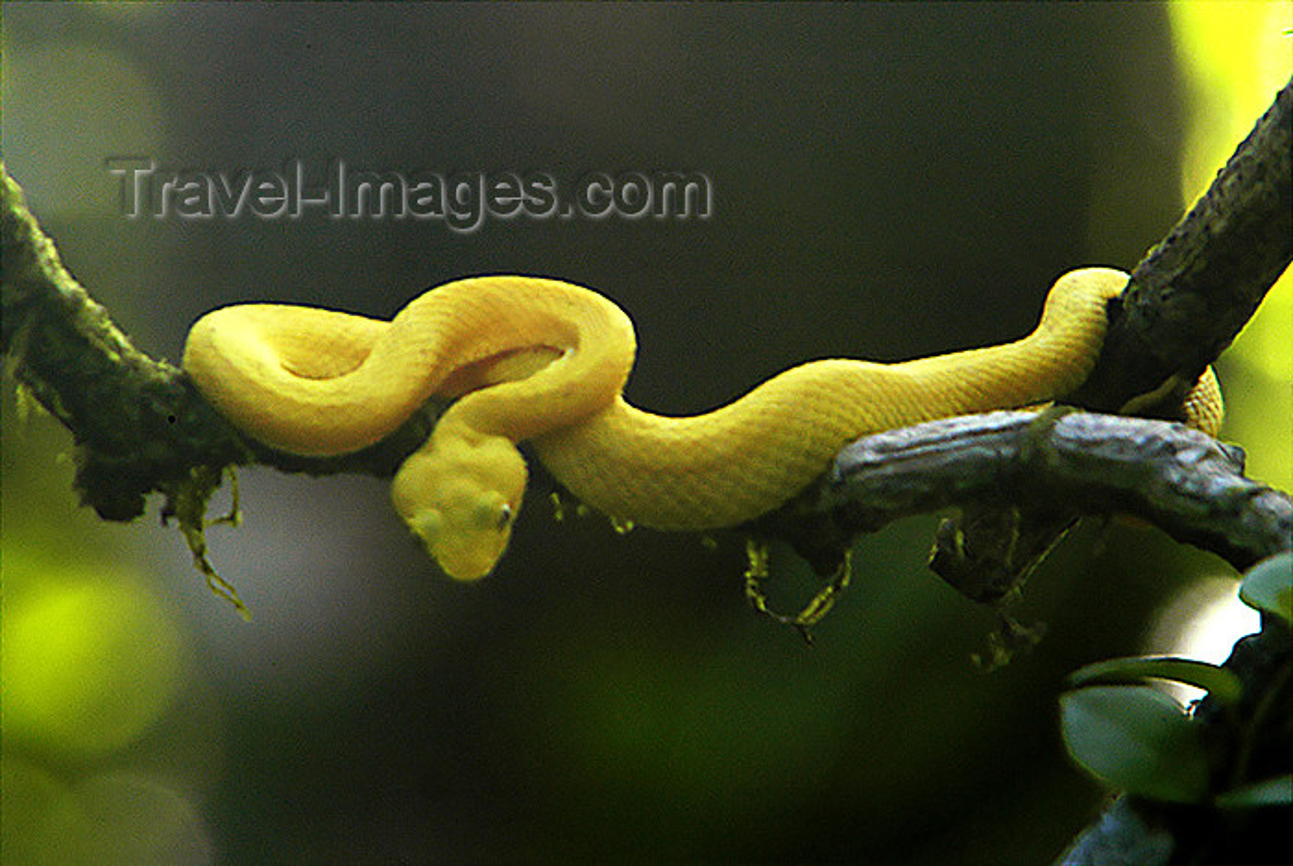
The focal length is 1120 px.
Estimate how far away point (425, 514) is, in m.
0.270
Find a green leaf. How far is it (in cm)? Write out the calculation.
Location: (1162, 671)
Opposite edges: (1070, 674), (1242, 684)
Size in the image = √((1242 - 1070)² + (684 - 674)²) = 172 px
Actual size ≈ 3.3 cm
Depth = focal length · actual size / size in the image = 1120 · 3.3 / 172 = 21.5 cm
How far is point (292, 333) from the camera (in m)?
0.302
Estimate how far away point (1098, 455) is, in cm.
24.3
